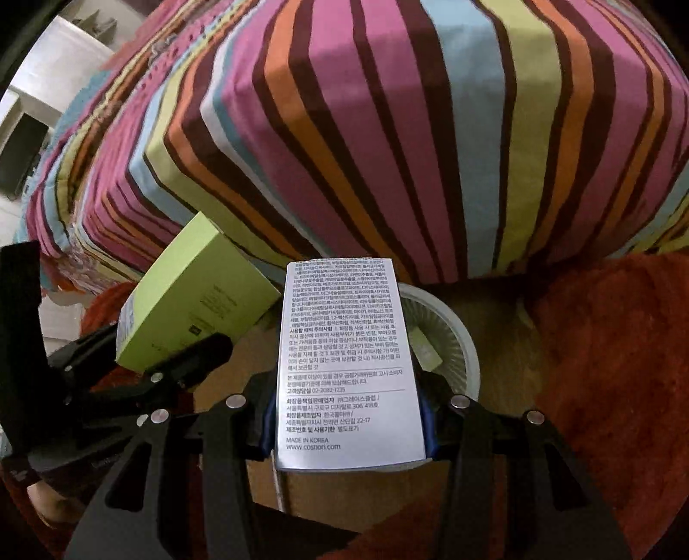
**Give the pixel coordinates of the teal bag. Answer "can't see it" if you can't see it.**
can't see it

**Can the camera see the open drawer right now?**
no

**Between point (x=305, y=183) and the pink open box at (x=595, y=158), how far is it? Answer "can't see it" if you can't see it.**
can't see it

